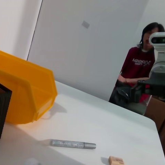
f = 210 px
[request] Along the viewing direction, how far away is the person @ <141, 65>?
a: 20415 millimetres b: 2184 millimetres c: 4600 millimetres d: 9691 millimetres
[reply] b
[request] Find the depth of pixel <30, 153>.
a: 287 millimetres b: 195 millimetres c: 623 millimetres d: 423 millimetres
[reply] d
[request] the depth at pixel <133, 148>?
a: 579 millimetres b: 230 millimetres c: 145 millimetres d: 365 millimetres
[reply] a
[request] Given pixel <140, 111> and pixel <52, 129>, return the one closer to the camera.
a: pixel <52, 129> b: pixel <140, 111>
[reply] a
[request] What distance is there between the person @ <141, 65> and pixel <112, 48>?
a: 2513 millimetres b: 1430 millimetres
[reply] b
[request] what is distance of pixel <105, 84> to the camera
a: 416 millimetres b: 887 millimetres
[reply] b
